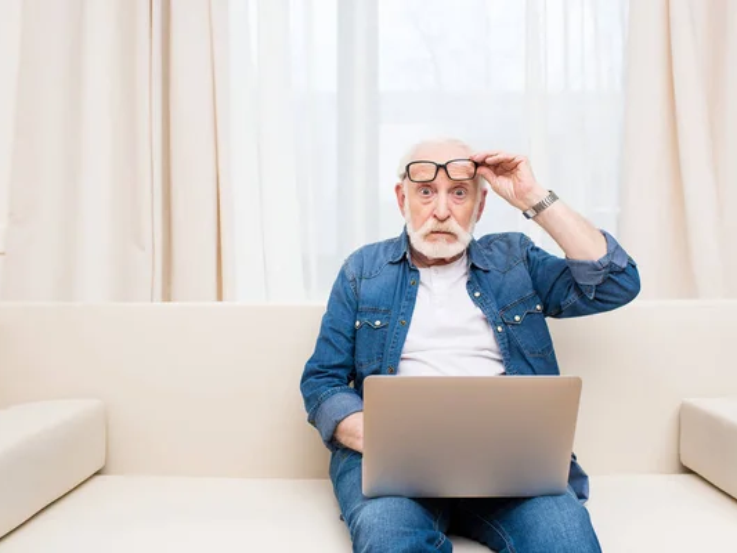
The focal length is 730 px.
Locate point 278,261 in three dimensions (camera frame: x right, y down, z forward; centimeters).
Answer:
(-28, -4, 224)

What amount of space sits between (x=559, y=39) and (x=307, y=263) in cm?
104

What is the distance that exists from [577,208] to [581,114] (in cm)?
29

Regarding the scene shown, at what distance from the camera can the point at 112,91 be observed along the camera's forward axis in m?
2.24

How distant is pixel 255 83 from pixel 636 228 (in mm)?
1246

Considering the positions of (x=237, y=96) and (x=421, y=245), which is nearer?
(x=421, y=245)

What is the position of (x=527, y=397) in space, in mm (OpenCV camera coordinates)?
(249, 189, 1139)

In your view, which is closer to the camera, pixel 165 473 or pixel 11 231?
pixel 165 473

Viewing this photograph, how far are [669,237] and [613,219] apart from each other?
18 cm

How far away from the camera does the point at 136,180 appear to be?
89.2 inches

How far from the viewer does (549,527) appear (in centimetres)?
120

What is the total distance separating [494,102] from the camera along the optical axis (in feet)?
7.53

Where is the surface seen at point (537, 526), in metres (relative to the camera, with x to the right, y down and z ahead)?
(0.28, 0.42, 1.21)

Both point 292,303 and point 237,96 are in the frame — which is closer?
point 292,303

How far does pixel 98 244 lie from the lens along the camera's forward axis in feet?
7.33

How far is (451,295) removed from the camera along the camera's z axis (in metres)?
1.57

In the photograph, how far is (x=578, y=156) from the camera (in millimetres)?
2241

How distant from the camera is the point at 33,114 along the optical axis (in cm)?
224

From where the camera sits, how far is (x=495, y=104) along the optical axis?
2297 millimetres

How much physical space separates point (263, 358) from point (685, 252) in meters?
1.33

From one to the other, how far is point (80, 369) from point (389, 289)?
0.75m
